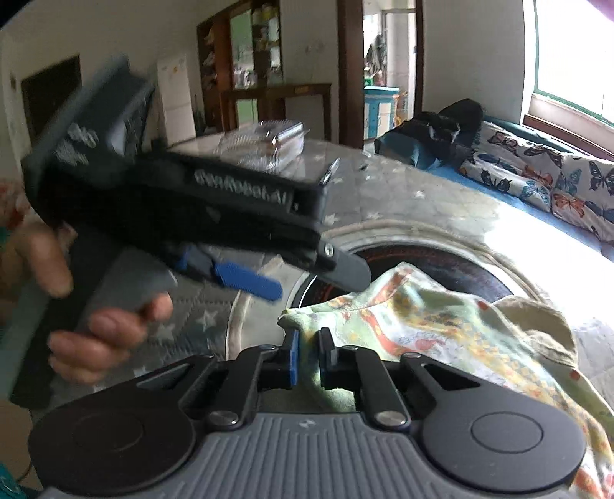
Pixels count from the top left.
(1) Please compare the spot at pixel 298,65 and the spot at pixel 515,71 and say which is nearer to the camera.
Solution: The spot at pixel 515,71 is nearer the lens.
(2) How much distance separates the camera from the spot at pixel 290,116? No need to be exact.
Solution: I'd estimate 2.9 metres.
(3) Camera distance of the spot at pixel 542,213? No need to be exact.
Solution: It's roughly 1.1 metres from the lens.
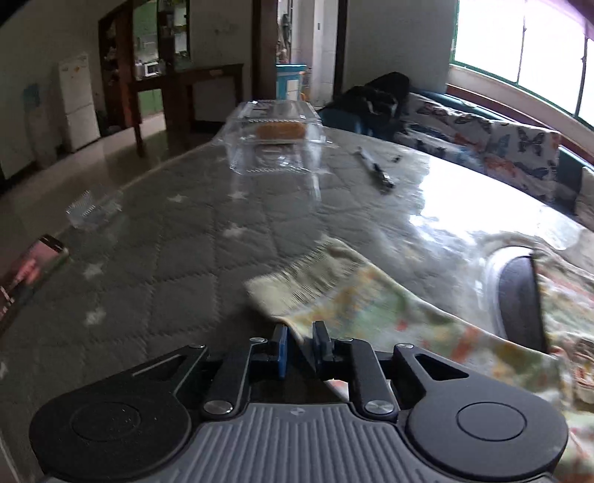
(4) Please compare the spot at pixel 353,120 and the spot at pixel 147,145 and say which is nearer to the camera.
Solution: The spot at pixel 353,120 is nearer the lens.
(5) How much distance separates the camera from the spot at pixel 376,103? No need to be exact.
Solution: I'd estimate 1.2 metres.
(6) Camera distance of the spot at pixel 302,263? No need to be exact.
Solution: It's roughly 0.2 metres from the lens.
